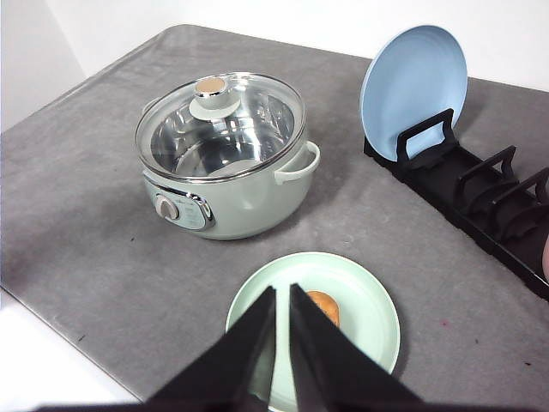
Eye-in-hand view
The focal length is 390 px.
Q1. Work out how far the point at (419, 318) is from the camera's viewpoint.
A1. roughly 46.6 cm

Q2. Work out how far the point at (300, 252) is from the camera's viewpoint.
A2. roughly 54.7 cm

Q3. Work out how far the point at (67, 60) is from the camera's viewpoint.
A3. roughly 149.8 cm

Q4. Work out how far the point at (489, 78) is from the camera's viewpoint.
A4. roughly 77.1 cm

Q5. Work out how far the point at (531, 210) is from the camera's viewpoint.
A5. roughly 51.9 cm

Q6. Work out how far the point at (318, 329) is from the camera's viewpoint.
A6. roughly 9.3 cm

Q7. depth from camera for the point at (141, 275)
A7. roughly 55.1 cm

